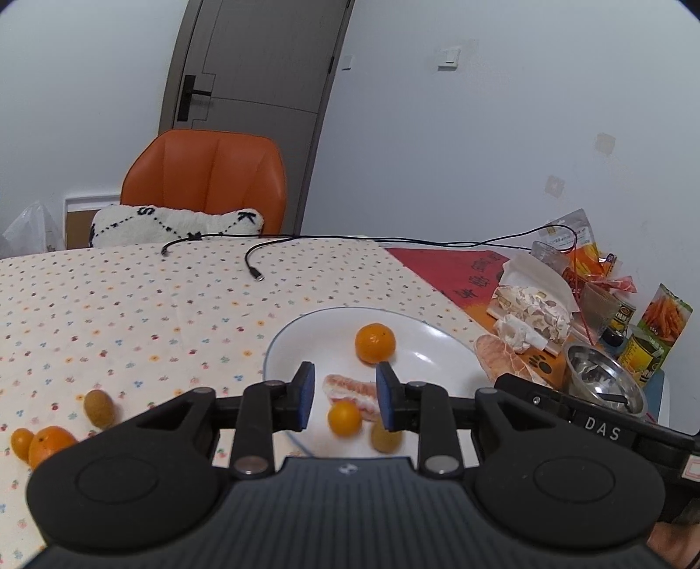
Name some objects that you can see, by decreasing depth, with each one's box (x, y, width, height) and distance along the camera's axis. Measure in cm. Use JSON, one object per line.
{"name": "orange leather chair", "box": [120, 130, 166, 104], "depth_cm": 80.7}
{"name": "white patterned cushion", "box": [90, 205, 174, 42], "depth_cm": 64.1}
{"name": "snack bag", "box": [539, 208, 67, 69], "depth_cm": 62.2}
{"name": "crumpled white tissue", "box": [494, 313, 54, 41], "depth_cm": 38.4}
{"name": "metal bowl", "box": [564, 342, 84, 76], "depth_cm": 34.1}
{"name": "white plate", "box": [263, 307, 228, 159], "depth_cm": 29.8}
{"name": "orange fruit", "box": [355, 323, 41, 41], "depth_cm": 29.3}
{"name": "packaged sausage", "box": [322, 374, 58, 47], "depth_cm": 24.8}
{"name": "brown kiwi fruit", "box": [370, 420, 33, 34], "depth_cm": 21.1}
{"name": "orange fruit", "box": [327, 400, 36, 37], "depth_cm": 20.4}
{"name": "brown kiwi fruit", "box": [84, 390, 32, 40], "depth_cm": 16.6}

